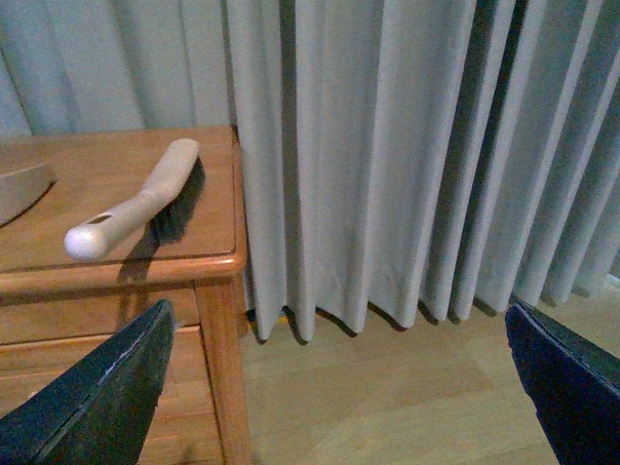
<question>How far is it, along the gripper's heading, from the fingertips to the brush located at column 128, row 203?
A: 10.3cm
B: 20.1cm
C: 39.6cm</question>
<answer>B</answer>
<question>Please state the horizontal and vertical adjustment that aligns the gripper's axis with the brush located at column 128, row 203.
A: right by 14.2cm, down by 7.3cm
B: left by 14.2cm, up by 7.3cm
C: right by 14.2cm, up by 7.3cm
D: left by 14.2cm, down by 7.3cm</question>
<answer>D</answer>
